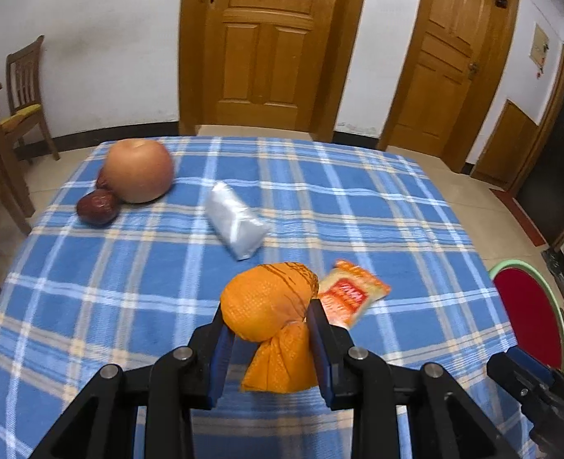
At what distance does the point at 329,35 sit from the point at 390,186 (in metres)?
1.488

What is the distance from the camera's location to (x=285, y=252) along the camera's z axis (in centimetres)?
21.6

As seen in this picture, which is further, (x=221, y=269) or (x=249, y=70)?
(x=249, y=70)

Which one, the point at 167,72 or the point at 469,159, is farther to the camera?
the point at 469,159

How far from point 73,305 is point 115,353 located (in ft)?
0.195

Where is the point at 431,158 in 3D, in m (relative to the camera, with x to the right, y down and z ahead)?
(1.327, -0.635, 1.917)

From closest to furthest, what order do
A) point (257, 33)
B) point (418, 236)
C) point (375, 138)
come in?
point (418, 236) < point (257, 33) < point (375, 138)

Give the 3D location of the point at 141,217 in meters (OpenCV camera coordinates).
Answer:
(-0.136, -0.013, 0.221)

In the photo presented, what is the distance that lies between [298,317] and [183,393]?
0.063 metres

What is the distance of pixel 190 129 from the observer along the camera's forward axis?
1.496m

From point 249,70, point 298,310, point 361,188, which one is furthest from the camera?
point 249,70

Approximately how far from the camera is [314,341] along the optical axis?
0.307 ft

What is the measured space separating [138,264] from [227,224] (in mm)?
83

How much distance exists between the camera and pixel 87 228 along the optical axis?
0.200 meters

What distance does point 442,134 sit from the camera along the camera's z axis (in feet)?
5.966

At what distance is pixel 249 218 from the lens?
196 millimetres

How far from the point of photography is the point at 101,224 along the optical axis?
0.207 metres

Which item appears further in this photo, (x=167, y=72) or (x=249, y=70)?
(x=249, y=70)

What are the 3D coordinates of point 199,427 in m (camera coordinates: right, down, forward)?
(-0.048, 0.116, 0.111)

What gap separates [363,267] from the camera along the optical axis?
217 mm

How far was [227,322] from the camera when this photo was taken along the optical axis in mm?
98

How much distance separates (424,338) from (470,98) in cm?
231.6

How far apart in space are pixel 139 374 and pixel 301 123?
5.984ft
